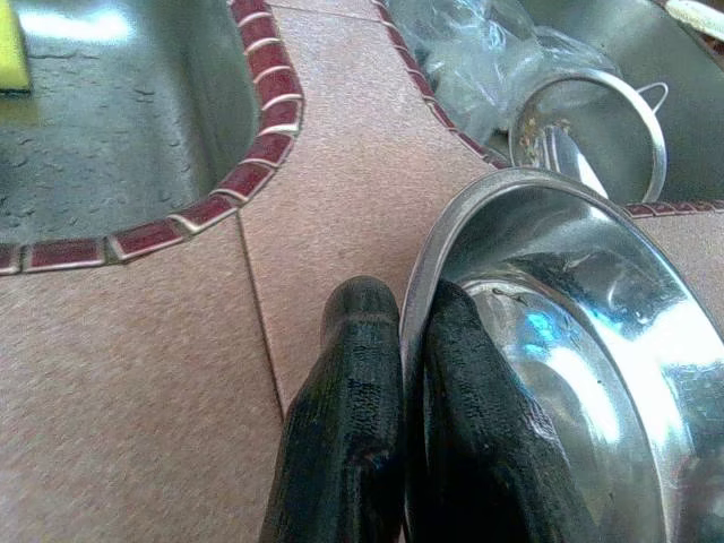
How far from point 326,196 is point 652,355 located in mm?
133

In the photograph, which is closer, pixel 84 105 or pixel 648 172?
pixel 84 105

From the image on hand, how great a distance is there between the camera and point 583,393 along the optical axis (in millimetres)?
162

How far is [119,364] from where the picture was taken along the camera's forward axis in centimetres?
11.3

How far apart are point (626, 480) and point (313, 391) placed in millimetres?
144

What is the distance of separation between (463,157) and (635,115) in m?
0.373

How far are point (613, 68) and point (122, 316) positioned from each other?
59.0cm

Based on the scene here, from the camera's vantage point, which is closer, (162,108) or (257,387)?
(257,387)

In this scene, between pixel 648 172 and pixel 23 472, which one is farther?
pixel 648 172

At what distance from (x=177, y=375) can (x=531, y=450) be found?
0.091m

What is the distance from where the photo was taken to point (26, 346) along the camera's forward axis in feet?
0.355

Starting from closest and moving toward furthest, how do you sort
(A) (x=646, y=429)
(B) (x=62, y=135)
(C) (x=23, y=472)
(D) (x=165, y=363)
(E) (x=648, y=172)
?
(C) (x=23, y=472) → (D) (x=165, y=363) → (A) (x=646, y=429) → (B) (x=62, y=135) → (E) (x=648, y=172)

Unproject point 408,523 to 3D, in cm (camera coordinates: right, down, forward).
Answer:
(0.7, 3.9, 6.9)

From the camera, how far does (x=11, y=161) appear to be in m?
0.300

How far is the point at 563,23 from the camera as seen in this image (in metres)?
0.519

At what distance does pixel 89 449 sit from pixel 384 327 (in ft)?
0.253

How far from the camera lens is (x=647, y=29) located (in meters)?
0.490

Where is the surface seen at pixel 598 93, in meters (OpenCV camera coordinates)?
(0.245, -0.183, 0.475)

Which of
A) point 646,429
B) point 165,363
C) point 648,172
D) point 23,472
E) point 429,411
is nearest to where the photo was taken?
point 429,411

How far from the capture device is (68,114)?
336 mm

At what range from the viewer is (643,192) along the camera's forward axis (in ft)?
1.520

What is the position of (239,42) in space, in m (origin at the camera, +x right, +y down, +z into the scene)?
(-0.059, -0.106, 0.213)

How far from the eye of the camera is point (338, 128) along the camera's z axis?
0.187 metres
